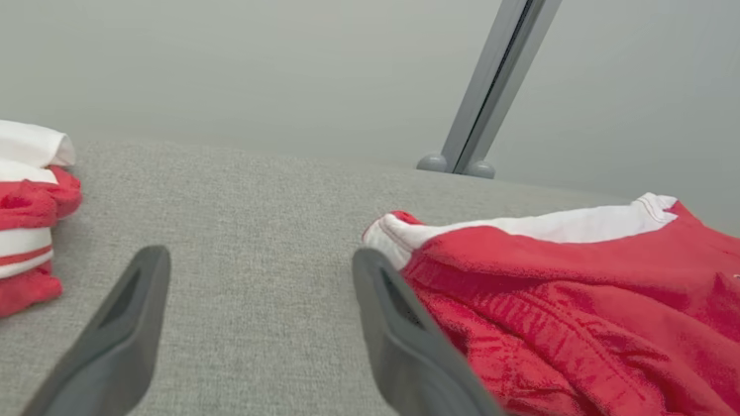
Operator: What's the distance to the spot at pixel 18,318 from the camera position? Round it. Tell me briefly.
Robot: Roughly 17 cm from the viewpoint.
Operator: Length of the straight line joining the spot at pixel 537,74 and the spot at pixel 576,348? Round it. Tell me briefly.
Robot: It comes to 52 cm.
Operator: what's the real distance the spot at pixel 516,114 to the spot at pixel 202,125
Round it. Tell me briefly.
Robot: Looks like 41 cm.
